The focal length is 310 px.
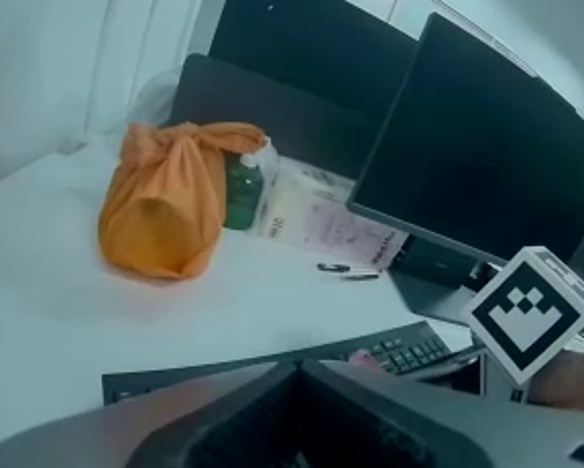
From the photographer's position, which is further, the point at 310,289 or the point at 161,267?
the point at 310,289

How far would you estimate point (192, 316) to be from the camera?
323mm

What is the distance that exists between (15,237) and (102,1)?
1.833ft

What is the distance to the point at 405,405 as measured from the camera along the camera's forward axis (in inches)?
2.95

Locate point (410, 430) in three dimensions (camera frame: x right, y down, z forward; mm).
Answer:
(27, 46, 63)

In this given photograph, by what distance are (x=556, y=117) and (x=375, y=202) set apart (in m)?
0.362

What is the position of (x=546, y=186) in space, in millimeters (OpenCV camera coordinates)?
(465, -83, 464)

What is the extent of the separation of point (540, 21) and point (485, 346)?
14.022 feet

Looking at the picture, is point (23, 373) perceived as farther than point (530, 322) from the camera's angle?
Yes

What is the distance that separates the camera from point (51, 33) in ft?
1.291

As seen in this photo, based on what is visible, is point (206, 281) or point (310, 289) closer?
point (206, 281)

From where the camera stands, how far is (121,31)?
0.653 m

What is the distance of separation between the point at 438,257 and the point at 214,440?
618 millimetres

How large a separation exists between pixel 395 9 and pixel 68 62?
287.6 cm

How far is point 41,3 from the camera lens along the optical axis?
33.1cm

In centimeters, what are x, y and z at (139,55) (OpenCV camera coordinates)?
(-49.5, -57.0, 84.4)

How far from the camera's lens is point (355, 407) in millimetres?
78

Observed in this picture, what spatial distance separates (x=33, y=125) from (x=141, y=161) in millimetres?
350

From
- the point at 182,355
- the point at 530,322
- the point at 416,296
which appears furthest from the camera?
the point at 416,296

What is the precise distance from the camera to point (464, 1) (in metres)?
2.322

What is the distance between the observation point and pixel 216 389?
87 mm

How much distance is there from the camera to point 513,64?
1.229 ft

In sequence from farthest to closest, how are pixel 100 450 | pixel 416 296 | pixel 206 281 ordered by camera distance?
pixel 416 296
pixel 206 281
pixel 100 450
